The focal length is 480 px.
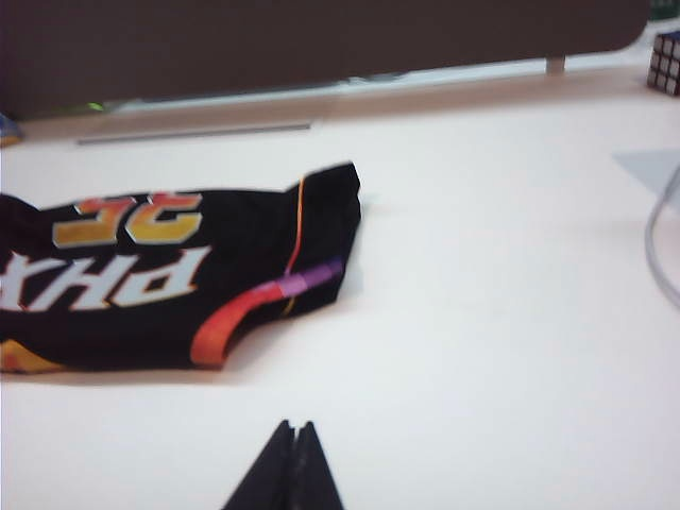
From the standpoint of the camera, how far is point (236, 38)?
0.699 metres

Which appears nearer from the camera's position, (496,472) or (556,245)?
(496,472)

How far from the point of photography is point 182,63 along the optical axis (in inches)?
29.15

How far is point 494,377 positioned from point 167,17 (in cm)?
68.0

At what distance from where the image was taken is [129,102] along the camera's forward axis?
860 millimetres

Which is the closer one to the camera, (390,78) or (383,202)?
(383,202)

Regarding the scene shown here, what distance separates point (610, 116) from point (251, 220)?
398 mm

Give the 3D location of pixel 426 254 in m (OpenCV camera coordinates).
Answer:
(0.063, 0.001, 0.376)

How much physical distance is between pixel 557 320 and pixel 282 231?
0.227m

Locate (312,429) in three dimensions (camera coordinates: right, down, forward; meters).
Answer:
(-0.017, 0.093, 0.255)

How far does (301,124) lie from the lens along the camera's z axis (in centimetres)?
64.5

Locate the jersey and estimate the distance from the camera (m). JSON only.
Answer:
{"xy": [171, 276], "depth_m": 0.389}

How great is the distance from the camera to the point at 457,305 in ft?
1.065

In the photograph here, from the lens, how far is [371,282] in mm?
359

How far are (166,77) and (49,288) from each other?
0.470 metres

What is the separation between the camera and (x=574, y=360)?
0.274 m

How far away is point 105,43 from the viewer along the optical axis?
29.14 inches

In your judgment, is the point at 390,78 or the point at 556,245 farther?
the point at 390,78
